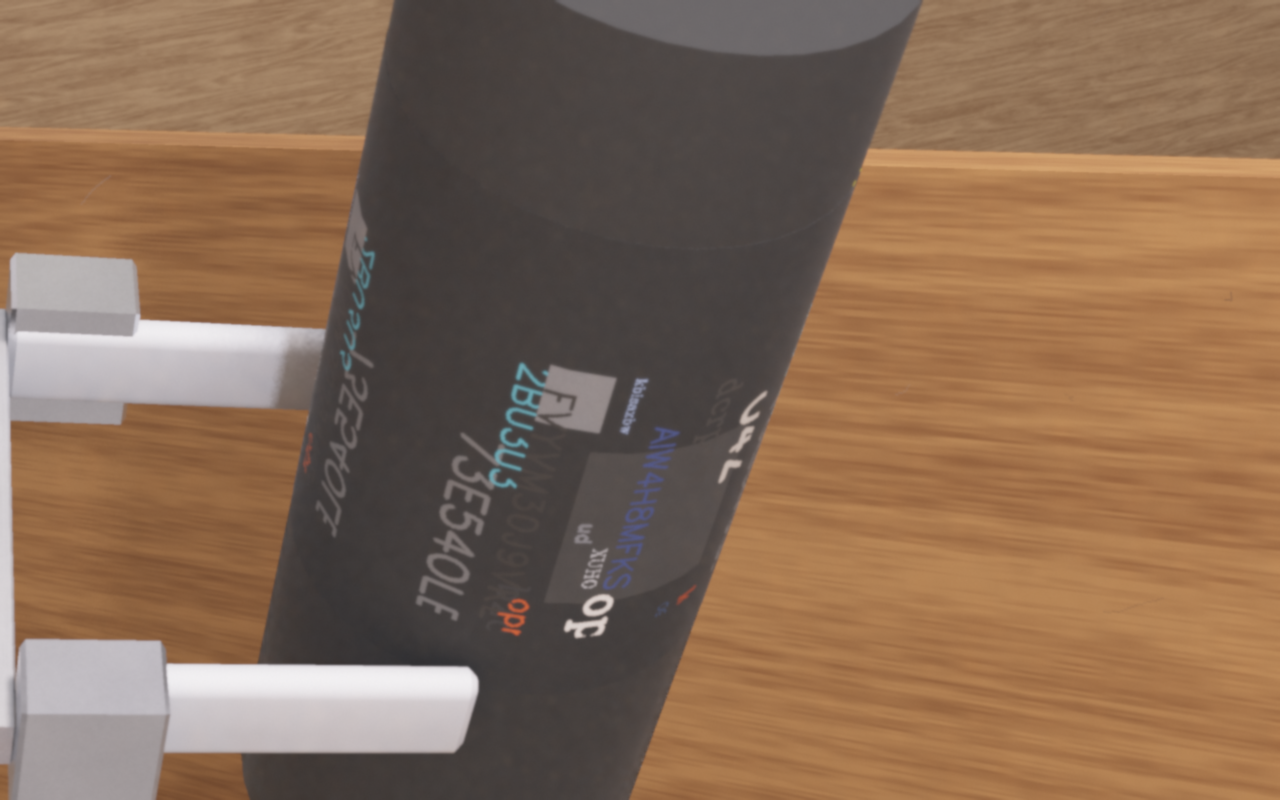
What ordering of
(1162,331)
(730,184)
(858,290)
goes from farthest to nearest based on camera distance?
(858,290) → (1162,331) → (730,184)

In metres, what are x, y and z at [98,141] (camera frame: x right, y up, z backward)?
(-0.196, 0.093, -0.932)

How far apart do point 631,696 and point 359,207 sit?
0.120 m

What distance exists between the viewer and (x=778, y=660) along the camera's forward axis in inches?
32.22

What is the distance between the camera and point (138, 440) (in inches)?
38.07

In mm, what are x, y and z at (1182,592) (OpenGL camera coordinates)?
(152, -54, -725)

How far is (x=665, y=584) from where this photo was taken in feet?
1.637

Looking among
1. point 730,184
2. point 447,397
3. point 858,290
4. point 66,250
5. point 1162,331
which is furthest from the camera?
point 66,250

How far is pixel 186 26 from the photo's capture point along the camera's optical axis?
8.297ft

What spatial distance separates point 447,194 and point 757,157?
54 mm

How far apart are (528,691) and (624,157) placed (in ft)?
0.431

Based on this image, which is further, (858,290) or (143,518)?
(143,518)

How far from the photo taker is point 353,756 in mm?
527

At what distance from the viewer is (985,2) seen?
2.918 m

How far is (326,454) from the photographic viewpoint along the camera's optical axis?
497 millimetres

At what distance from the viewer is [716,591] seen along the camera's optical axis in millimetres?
825

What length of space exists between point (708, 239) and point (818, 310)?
0.339m

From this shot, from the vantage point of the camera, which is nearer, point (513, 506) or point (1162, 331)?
point (513, 506)

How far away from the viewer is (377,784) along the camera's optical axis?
0.529 metres

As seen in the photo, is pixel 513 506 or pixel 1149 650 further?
pixel 1149 650

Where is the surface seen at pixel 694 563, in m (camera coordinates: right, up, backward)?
(0.011, -0.032, -0.503)

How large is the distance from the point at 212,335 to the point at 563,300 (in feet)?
0.433

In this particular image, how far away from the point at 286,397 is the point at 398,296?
0.355 ft
